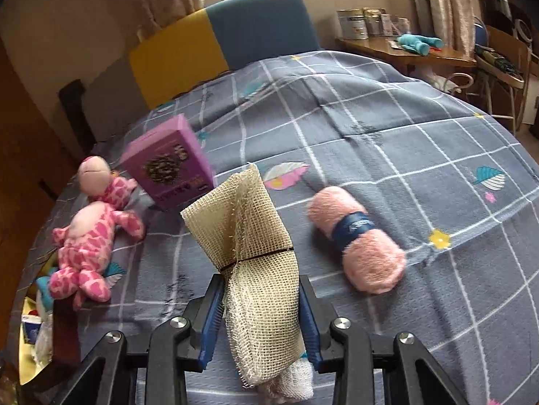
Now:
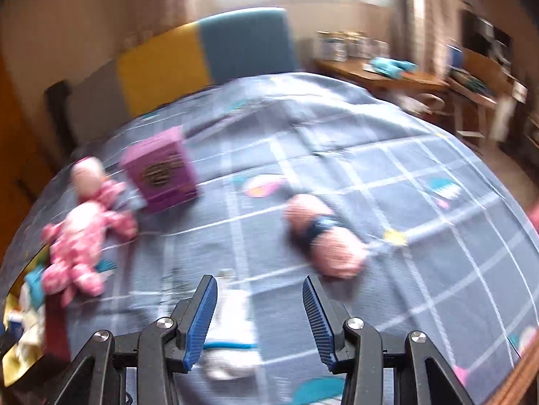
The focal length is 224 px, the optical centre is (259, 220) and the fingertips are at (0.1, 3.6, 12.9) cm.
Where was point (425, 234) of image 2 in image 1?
[473, 237]
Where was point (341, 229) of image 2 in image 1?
[375, 231]
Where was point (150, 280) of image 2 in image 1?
[156, 287]
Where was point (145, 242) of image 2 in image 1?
[154, 244]
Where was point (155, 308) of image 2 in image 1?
[159, 320]
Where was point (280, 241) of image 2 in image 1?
[304, 244]
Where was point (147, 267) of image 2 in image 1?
[154, 273]
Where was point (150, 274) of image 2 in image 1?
[157, 281]
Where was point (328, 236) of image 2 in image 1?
[360, 241]
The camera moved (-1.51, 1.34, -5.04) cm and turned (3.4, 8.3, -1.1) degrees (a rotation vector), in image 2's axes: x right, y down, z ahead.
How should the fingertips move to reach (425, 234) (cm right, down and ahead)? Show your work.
Match in image 1: (473, 237)
Lens distortion: too large to triangulate
Estimated depth ≈ 24.5 cm
Right of the camera ≈ 22.9 cm
Down from the camera ≈ 2.0 cm
Offset = (right, down, depth) - fingertips = (22.9, 2.0, 24.5) - (0.1, 3.6, 12.9) = (22.8, -1.6, 11.6) cm
If I closed now, would that point be between the fingertips? no
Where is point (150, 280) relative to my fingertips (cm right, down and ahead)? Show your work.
Match in image 1: (156, 287)
Lens distortion: significant, but it mostly cancels in the depth
Without the rotation = (156, 287) rotated by (-3.4, -8.3, 1.1) degrees = (109, 306)
Parallax in x = 109 - 150 = -41 px
Pixels from centre = 109 - 259 = -150 px
Depth = (focal length × move right - pixels from centre × move ahead) / parallax = (224 × (-1.51) - (-150) × (-5.04)) / (-41) = (-338.24 - 756) / (-41) = -1094.24 / (-41) = 26.7 cm
Right of the camera ≈ -14.6 cm
Down from the camera ≈ 8.0 cm
Offset = (right, down, depth) - fingertips = (-14.6, 8.0, 26.7) - (0.1, 3.6, 12.9) = (-14.7, 4.4, 13.8) cm
If I closed now, would that point be between the fingertips? no
